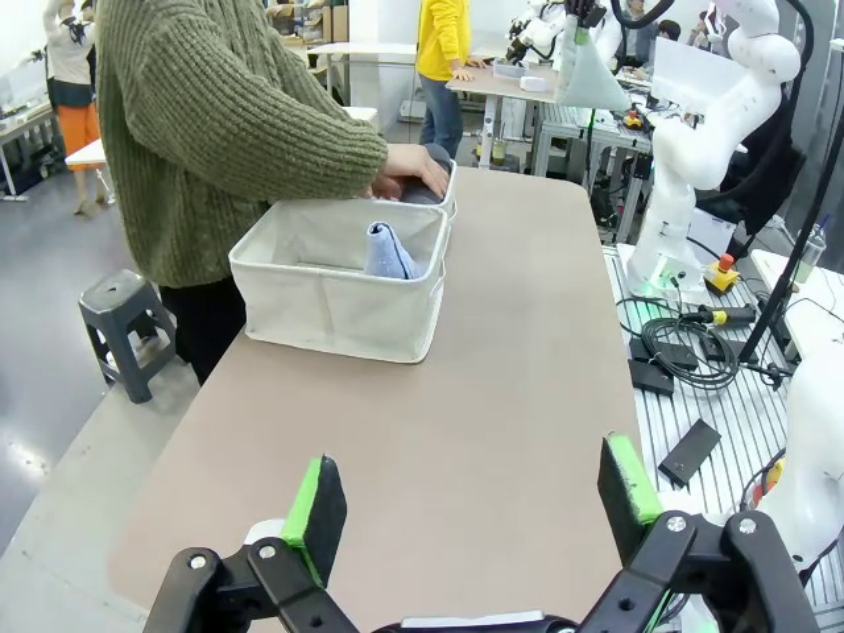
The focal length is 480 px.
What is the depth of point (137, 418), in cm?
157.8
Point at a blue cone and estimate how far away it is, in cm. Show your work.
Pixel: (385, 252)
Edge pixels: (391, 277), (394, 232)
Size in pixels = sqrt((394 - 391)^2 + (277 - 232)^2) = 45 px
Physical size: about 5.7 cm
Depth = focal length * physical size / size in pixels = 480 * 5.7 / 45 = 60.8 cm
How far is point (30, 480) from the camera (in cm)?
133.2
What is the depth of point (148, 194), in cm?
63.7
